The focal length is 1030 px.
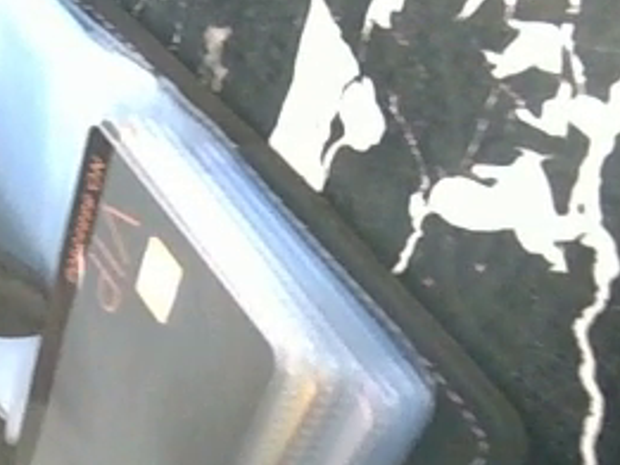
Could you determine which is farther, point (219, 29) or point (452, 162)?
point (219, 29)

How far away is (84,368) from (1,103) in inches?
1.98

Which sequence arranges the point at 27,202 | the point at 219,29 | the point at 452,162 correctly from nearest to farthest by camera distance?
the point at 452,162
the point at 219,29
the point at 27,202

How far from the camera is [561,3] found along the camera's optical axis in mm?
114

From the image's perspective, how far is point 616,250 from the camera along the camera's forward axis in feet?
0.377

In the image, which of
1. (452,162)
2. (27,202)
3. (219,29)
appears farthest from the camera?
(27,202)

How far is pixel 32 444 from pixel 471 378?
3.99 inches

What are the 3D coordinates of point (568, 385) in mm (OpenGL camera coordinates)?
(29, -18, -122)

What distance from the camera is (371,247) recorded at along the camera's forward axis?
0.456ft

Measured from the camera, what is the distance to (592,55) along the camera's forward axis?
0.113m

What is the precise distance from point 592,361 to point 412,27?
0.044m

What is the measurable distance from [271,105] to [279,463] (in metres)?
0.050

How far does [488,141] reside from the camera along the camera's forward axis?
0.124 meters

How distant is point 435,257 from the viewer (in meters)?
0.132

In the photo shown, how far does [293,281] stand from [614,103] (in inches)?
1.73

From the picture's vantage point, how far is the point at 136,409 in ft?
0.534

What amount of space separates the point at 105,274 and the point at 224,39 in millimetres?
42

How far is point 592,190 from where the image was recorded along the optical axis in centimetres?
11.5

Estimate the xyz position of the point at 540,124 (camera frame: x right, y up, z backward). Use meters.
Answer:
(0.024, 0.011, -0.119)

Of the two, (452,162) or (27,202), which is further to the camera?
(27,202)

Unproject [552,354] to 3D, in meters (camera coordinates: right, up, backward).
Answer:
(0.027, -0.014, -0.123)

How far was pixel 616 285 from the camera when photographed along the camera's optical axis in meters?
0.116
